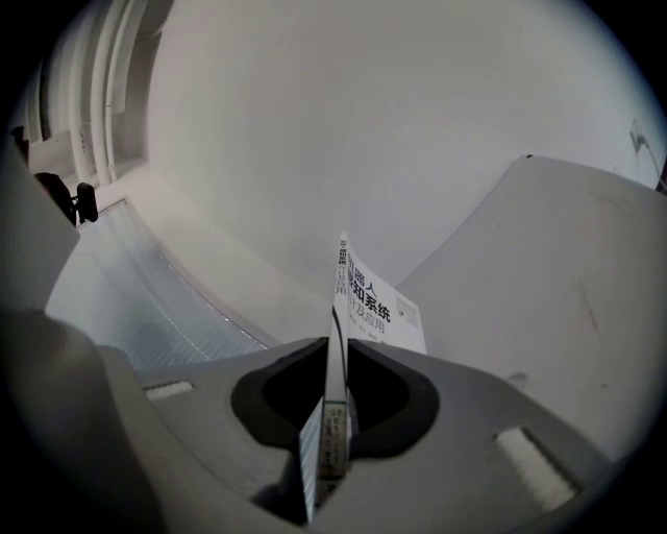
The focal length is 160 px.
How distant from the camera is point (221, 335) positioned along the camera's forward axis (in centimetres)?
48.2

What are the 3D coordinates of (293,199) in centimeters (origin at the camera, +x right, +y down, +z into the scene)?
(-12.3, -19.4, 43.6)

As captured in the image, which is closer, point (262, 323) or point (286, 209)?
point (286, 209)

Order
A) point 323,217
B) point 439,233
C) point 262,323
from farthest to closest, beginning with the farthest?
point 262,323 → point 323,217 → point 439,233

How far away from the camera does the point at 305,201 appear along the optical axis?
0.427 metres

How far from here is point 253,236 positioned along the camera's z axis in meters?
0.591

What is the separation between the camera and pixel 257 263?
68.7 cm

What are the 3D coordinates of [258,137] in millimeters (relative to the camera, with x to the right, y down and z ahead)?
(-212, -359, 342)

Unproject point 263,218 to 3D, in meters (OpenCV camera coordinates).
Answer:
(-0.255, -0.167, 0.518)

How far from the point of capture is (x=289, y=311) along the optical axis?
640mm

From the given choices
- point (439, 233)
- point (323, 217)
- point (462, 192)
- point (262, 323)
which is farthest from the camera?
point (262, 323)

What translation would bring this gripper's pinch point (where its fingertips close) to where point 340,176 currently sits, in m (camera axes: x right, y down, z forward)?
(0.020, -0.271, 0.249)

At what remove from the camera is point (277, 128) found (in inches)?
12.51

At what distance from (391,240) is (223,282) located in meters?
0.672

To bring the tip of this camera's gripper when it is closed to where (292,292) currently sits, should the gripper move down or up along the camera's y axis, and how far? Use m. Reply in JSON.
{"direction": "down", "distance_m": 0.066}

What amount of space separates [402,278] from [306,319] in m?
0.423

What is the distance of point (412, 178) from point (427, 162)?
50 millimetres

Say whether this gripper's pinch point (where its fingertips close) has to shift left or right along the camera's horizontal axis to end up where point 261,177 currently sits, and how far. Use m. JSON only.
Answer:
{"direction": "left", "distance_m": 0.220}

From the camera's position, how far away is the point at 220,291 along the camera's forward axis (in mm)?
566

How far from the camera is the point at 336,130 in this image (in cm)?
29.2

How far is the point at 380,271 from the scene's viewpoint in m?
0.490

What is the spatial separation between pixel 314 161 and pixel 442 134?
0.296 m

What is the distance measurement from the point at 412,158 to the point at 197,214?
953 mm

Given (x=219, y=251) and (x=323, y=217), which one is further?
(x=219, y=251)

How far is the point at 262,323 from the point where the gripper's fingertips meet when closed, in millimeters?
574

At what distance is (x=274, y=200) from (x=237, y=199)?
0.596 feet
